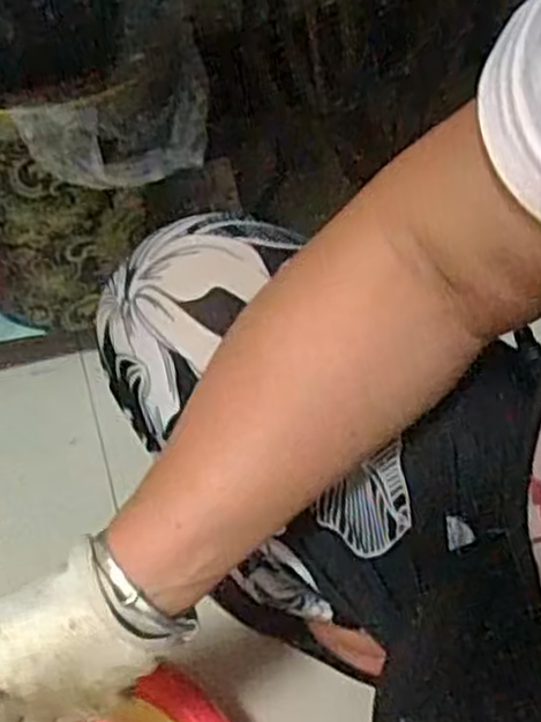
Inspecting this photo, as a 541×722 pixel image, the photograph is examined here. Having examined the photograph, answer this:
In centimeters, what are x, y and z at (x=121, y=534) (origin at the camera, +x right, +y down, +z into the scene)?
(-6.7, 7.8, 37.9)

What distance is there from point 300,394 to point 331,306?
4.0 cm

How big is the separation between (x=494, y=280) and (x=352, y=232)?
0.204ft

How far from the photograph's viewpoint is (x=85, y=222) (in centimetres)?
72.3

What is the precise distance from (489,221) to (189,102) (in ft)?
1.248

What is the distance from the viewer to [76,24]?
0.801 metres

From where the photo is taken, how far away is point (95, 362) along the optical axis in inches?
34.77

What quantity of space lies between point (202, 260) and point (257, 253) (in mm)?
29

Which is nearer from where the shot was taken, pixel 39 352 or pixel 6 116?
pixel 6 116

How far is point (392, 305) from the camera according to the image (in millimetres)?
371

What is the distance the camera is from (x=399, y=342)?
0.375m

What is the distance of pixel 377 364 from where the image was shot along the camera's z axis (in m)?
0.377

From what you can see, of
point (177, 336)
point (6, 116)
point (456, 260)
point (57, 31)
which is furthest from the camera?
point (57, 31)

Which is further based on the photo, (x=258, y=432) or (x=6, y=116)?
(x=6, y=116)

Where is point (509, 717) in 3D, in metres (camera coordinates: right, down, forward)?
(0.111, 0.166, 0.391)

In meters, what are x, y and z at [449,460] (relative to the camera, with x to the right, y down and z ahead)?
(0.088, 0.050, 0.428)

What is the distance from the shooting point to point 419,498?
0.436m

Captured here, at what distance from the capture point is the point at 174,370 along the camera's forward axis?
1.410ft

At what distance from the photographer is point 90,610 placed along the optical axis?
1.209 feet

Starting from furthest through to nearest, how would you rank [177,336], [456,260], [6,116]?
[6,116], [177,336], [456,260]

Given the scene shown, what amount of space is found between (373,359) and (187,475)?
96 mm

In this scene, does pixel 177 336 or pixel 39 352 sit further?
pixel 39 352

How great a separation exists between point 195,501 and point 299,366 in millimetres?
75
